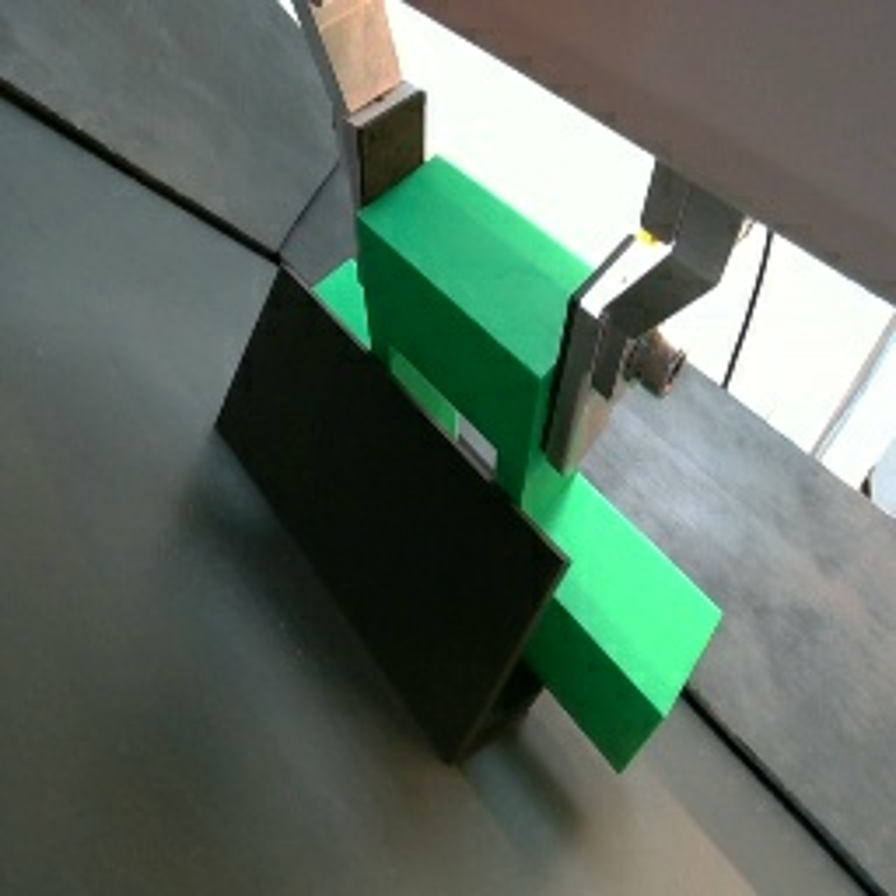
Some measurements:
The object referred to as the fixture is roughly 11.7 cm long.
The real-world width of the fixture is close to 5.1 cm.
